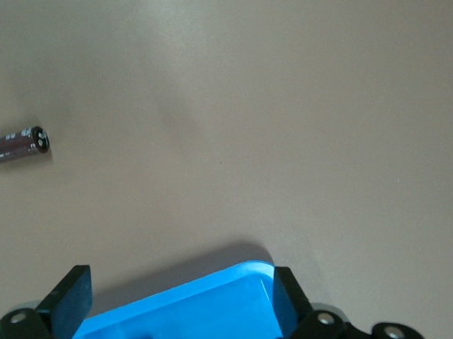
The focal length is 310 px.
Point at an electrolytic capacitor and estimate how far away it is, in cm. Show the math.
Position in the image: (28, 142)
Edges: (9, 134), (15, 158)
Size in the image = √((15 - 9)² + (158 - 134)²) = 25 px
Real size ≈ 2.5 cm
Distance from the camera = focal length · real size / size in the image = 310 · 2.5 / 25 = 31.0 cm
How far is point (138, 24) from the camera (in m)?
0.325
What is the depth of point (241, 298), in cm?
34.4
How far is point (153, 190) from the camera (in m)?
0.337
